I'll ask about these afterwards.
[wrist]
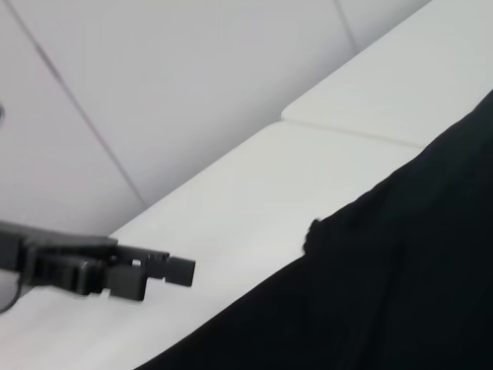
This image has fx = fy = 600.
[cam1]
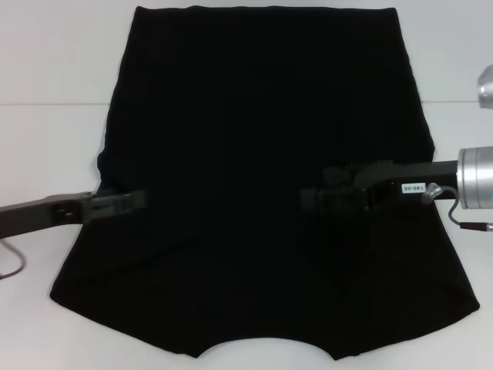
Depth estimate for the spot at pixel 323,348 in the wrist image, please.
~40.7 cm.

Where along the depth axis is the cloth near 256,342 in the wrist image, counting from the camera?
~44.2 cm.

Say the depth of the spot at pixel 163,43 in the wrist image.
~76.9 cm.

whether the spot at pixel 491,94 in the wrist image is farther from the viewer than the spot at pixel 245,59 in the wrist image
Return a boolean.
False

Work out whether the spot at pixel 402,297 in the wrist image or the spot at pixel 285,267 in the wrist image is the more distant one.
The spot at pixel 285,267 in the wrist image.

